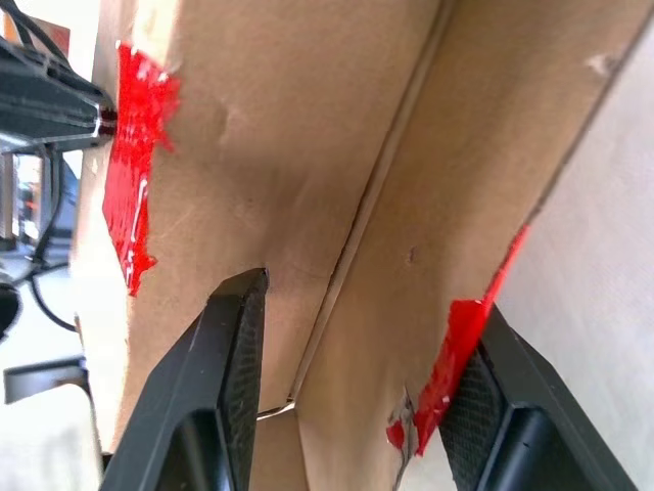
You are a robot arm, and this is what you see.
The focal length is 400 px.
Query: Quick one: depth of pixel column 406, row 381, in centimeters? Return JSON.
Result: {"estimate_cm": 7.5}
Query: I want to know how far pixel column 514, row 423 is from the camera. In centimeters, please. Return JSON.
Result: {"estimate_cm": 6.0}
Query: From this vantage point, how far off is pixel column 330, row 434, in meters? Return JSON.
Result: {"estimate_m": 0.114}
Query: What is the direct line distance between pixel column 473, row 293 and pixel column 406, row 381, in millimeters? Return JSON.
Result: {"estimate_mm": 21}
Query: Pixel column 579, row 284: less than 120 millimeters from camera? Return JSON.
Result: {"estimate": true}
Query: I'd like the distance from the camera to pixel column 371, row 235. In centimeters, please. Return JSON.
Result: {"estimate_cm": 10.7}
